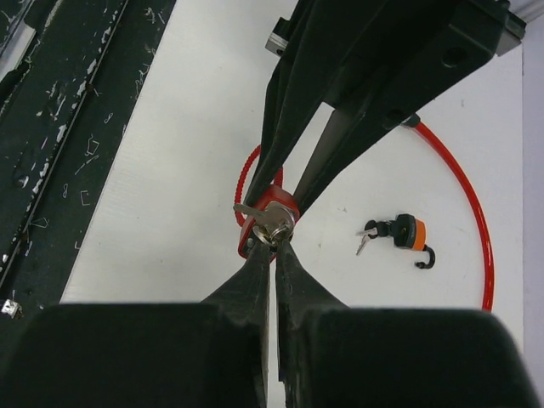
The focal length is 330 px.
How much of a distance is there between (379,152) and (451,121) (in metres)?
0.20

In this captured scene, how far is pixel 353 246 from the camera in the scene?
419 mm

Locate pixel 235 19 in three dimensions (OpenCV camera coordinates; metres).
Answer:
(-0.047, -0.221, 0.388)

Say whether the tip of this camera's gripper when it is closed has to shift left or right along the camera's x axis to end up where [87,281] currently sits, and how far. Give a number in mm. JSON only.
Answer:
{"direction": "left", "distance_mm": 155}

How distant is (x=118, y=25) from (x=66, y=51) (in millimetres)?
61

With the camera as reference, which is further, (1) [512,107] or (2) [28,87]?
(1) [512,107]

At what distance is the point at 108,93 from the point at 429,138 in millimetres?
447

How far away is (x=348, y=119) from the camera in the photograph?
0.497 ft

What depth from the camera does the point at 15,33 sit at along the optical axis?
0.905ft

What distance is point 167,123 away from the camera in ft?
1.08

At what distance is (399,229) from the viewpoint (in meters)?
0.45

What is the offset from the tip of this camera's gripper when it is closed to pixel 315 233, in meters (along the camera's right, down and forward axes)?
(0.049, 0.011, 0.245)

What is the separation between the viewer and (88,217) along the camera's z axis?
29.7cm

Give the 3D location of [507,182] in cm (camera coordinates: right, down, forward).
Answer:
(44.2, -4.9, 62.7)

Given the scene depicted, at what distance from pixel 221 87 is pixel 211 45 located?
0.165 feet

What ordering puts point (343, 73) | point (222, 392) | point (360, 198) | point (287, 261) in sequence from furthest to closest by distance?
point (360, 198) > point (343, 73) > point (287, 261) > point (222, 392)

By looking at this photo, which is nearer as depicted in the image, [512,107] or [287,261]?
[287,261]

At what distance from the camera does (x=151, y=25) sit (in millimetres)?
344

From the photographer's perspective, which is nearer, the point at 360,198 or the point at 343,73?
the point at 343,73

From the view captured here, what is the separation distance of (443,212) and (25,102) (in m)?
0.54

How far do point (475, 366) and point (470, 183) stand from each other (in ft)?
2.06

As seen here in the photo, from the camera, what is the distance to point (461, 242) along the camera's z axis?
529mm

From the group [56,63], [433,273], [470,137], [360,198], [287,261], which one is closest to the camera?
[287,261]

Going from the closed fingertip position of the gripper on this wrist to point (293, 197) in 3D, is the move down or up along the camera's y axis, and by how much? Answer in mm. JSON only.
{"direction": "up", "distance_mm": 24}

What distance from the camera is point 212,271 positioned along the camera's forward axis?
327 mm

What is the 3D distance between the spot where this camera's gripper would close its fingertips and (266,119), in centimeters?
7.8

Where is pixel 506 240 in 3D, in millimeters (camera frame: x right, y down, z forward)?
(417, 60, 594)
